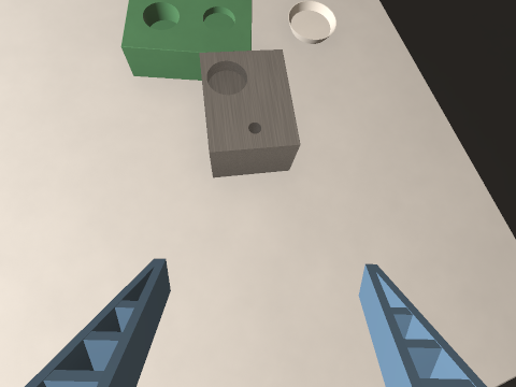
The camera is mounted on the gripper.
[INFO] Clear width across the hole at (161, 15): 4 centimeters
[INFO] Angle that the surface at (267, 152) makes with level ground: 89°
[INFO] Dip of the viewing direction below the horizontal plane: 71°
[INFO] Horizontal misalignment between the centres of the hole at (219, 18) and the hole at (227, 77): 9 centimeters
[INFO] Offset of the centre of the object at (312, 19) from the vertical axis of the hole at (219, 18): 13 centimeters
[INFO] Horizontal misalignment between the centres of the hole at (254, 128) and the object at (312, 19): 21 centimeters
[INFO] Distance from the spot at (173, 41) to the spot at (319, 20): 21 centimeters
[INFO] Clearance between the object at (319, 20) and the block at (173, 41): 5 centimeters
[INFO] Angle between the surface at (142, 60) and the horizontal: 90°
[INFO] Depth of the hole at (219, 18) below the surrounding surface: 1 centimeter
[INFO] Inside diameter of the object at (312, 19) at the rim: 6 centimeters
